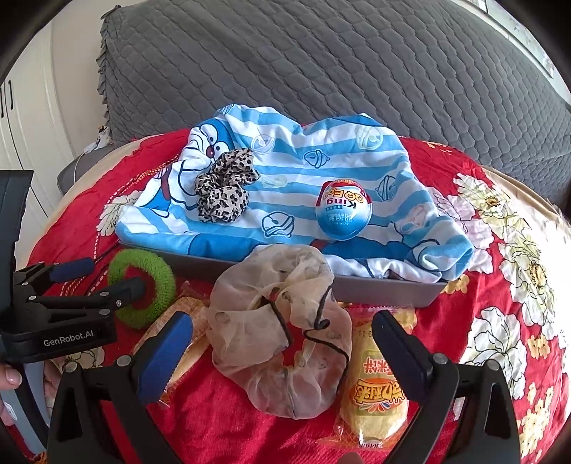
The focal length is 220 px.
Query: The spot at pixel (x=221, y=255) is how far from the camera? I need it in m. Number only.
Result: 0.162
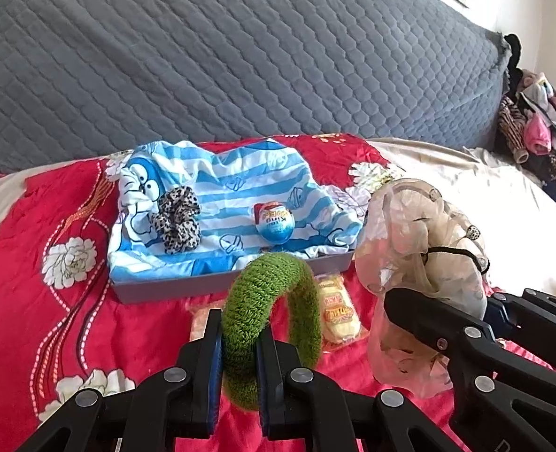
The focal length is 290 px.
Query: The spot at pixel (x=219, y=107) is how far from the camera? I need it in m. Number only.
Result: 0.663
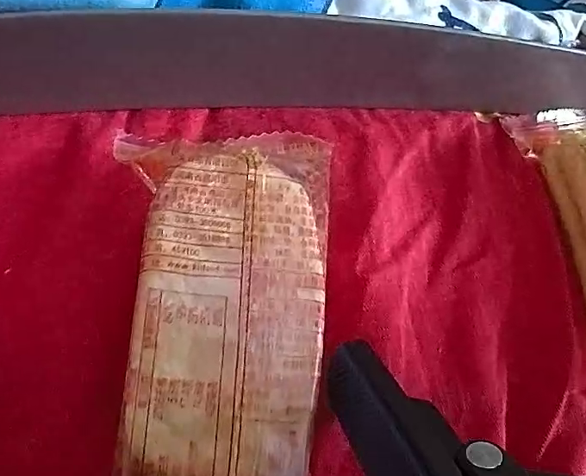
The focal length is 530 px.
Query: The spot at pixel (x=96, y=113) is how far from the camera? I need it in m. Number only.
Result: 0.140
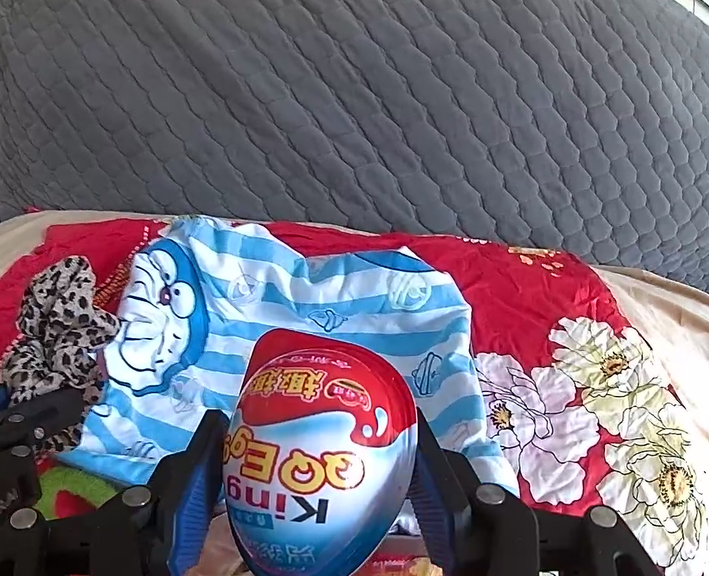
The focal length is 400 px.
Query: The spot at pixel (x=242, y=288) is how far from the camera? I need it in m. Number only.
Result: 0.359
